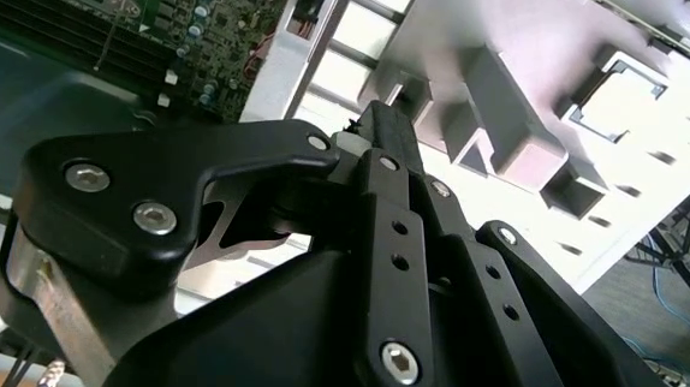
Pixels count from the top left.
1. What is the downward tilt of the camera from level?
Roughly 52°.
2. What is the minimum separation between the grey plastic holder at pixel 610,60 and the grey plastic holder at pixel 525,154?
Roughly 6.6 centimeters.
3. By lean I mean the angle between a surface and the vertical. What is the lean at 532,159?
Roughly 89°.
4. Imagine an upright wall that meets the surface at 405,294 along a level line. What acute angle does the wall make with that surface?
Roughly 8°.
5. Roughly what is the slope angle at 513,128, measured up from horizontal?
Roughly 80°.
